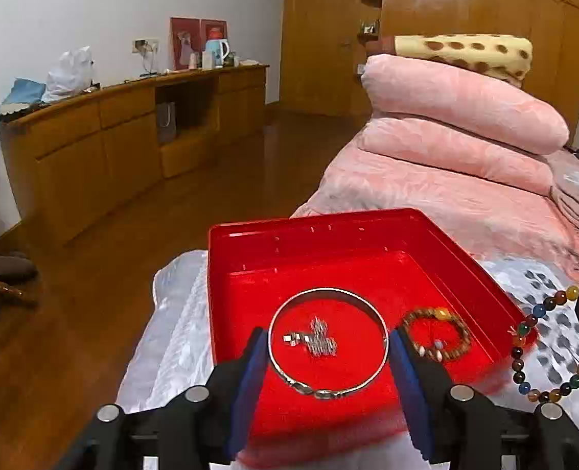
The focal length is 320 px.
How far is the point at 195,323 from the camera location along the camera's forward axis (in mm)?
292

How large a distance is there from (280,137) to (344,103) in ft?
4.381

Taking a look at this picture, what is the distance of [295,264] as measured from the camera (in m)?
0.365

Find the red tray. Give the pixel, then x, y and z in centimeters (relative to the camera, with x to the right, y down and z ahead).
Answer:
(247, 262), at (-4.7, 3.0, 35.1)

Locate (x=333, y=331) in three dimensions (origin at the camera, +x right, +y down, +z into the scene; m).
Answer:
(0.041, 0.091, 0.285)

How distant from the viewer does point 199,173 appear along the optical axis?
6.145 feet

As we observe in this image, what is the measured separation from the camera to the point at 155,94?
1479 mm

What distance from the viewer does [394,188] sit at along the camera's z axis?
2.374ft

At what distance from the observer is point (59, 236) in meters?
1.129

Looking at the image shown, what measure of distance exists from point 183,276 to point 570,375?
0.453 meters

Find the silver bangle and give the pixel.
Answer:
(329, 344)

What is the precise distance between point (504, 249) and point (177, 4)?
100.65 inches

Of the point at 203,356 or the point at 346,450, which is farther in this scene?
the point at 203,356

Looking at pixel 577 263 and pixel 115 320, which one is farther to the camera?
pixel 115 320

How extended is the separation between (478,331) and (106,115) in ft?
5.147

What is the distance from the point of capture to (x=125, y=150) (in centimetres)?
139.3

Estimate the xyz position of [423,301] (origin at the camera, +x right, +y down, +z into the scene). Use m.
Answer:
(0.147, 0.073, 0.318)

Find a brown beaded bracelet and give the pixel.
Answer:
[435,332]

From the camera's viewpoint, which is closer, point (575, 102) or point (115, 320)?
point (115, 320)

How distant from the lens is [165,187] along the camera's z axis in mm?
1700
